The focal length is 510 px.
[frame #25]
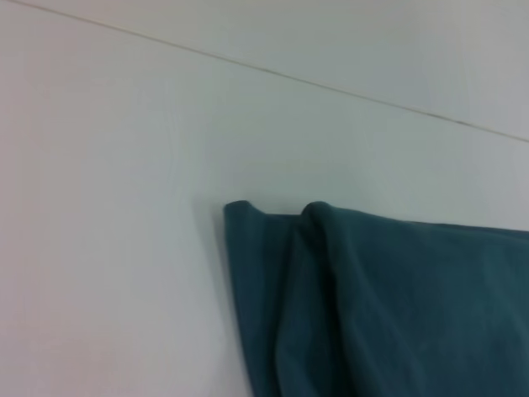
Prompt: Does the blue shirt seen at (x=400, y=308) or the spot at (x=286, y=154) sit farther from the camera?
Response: The spot at (x=286, y=154)

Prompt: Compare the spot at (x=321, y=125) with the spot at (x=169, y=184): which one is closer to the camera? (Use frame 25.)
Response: The spot at (x=169, y=184)

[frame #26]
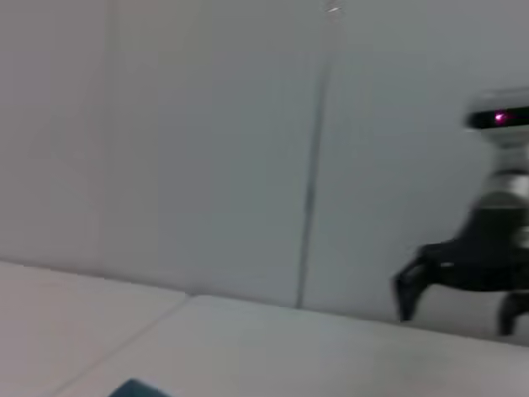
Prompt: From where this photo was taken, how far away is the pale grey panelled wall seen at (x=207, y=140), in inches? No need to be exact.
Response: 34 inches

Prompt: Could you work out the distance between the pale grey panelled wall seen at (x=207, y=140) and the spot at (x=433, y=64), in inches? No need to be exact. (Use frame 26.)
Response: 15 inches

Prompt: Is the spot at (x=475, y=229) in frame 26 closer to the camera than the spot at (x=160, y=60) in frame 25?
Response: No

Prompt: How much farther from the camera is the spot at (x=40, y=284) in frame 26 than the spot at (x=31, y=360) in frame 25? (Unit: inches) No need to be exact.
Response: 29 inches

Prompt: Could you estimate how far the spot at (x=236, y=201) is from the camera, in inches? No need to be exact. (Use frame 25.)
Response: 10 inches

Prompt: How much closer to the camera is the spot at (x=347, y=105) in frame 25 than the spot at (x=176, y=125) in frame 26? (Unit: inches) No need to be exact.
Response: 21 inches

